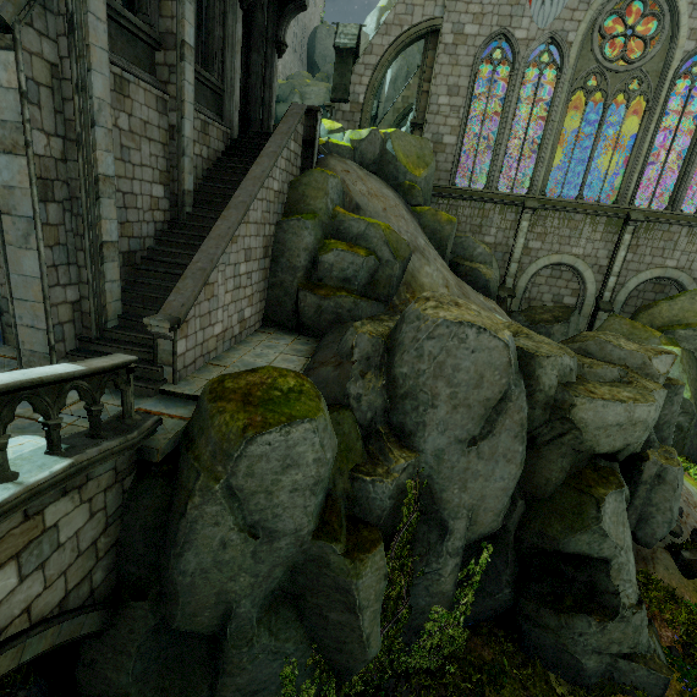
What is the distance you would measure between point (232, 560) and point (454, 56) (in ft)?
75.1

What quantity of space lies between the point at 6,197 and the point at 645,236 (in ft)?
81.6

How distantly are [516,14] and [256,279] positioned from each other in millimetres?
18291

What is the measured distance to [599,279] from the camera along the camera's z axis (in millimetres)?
20882

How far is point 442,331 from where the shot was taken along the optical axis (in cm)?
781

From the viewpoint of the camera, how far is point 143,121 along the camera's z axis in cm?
917

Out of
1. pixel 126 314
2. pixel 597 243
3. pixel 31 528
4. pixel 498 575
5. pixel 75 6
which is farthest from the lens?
pixel 597 243

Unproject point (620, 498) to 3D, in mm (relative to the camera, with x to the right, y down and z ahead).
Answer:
(6267, 3464, 9184)

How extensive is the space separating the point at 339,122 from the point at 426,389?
18.0 meters

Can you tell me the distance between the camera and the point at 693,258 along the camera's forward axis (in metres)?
20.0

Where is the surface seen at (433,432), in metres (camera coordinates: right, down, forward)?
(1.74, 1.73, 8.08)

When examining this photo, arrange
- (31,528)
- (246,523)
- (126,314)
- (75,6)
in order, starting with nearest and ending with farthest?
(31,528) < (246,523) < (75,6) < (126,314)

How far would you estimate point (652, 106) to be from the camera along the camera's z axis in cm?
1877

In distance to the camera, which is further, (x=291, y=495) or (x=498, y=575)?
(x=498, y=575)

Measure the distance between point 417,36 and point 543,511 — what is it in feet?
70.2

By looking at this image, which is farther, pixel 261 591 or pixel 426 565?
pixel 426 565

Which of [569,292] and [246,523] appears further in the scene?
[569,292]

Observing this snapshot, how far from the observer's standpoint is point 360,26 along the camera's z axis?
19387 mm

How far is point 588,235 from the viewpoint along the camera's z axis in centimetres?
2036

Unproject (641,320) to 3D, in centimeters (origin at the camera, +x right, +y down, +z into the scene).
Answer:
(1448, -135, 1984)

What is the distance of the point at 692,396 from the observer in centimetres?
1709

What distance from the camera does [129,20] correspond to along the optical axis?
332 inches

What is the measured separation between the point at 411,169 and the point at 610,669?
1807 centimetres
